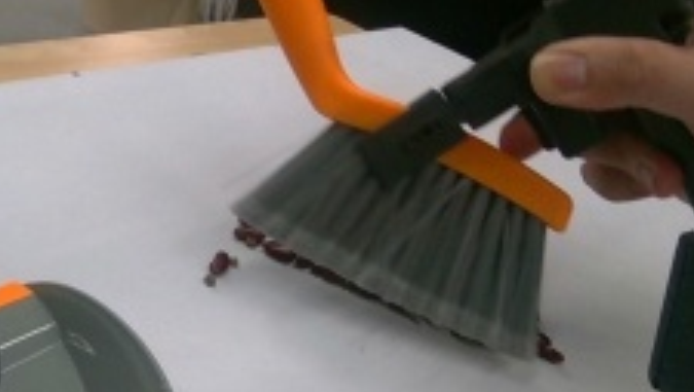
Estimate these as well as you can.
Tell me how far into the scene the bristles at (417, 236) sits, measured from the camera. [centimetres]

Close to 28.8 centimetres.

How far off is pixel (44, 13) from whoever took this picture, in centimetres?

That's 155.8 centimetres.

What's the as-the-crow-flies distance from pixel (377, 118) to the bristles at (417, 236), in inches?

Roughly 2.0 inches in a straight line.

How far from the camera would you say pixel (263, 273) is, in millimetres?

Somewhere near 313 millimetres.

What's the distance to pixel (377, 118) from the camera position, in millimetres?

Somewhere near 286 millimetres.

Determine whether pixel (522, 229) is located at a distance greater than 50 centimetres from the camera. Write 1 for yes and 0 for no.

0

